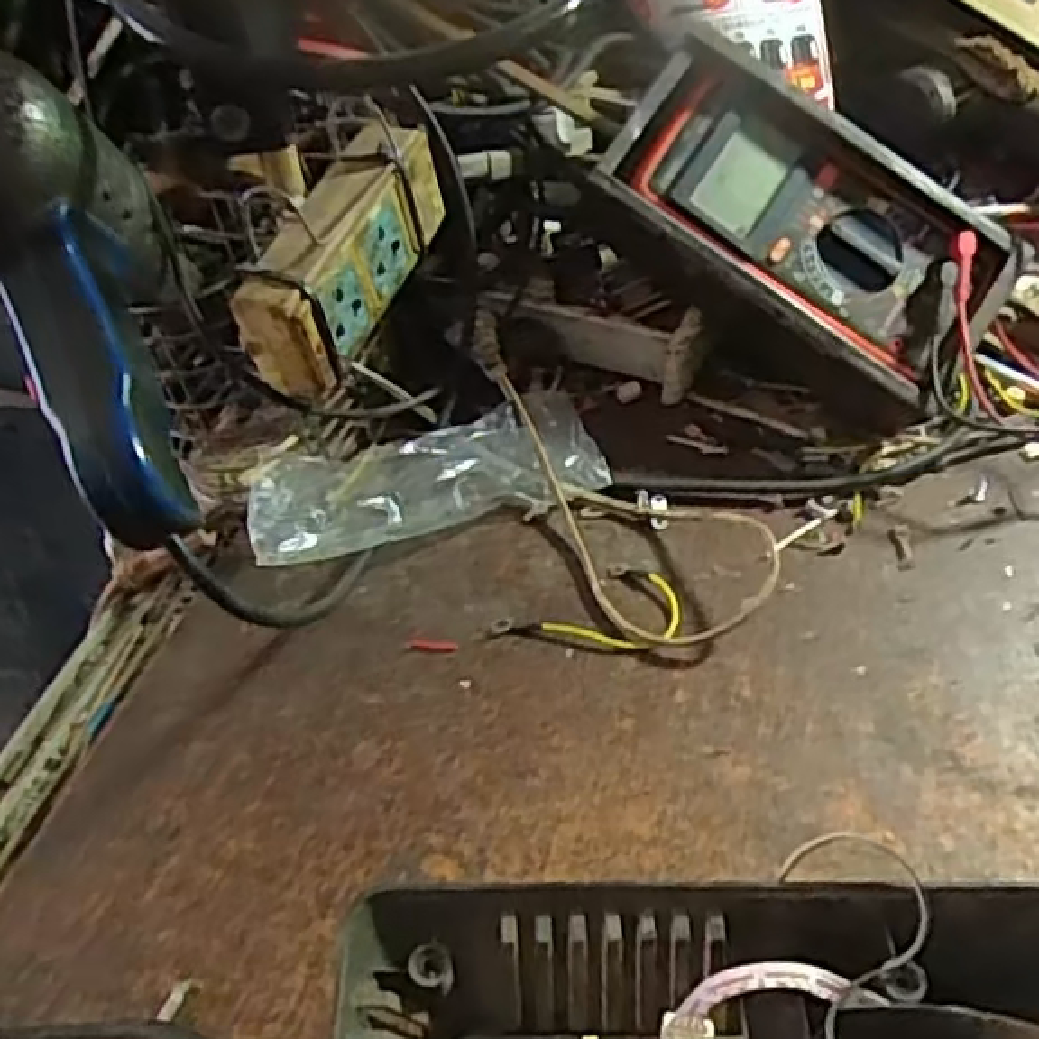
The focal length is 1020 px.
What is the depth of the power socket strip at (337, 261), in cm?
45.5
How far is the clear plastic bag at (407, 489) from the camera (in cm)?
50.1
